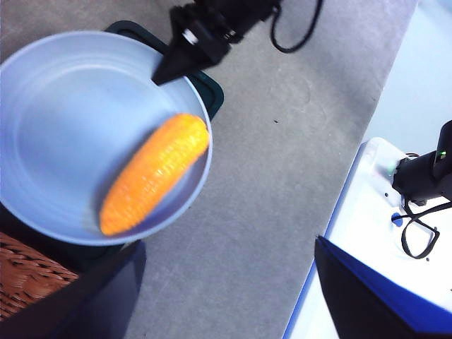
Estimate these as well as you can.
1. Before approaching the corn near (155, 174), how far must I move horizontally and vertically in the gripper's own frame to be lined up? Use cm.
7.2 centimeters left; 3.7 centimeters down
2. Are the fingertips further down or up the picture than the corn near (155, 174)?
down
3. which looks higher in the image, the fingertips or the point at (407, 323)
the fingertips
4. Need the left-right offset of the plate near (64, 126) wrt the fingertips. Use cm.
15.8 centimeters left
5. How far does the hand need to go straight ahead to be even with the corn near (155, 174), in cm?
17.2 centimeters
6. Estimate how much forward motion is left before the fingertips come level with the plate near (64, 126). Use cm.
19.4 centimeters
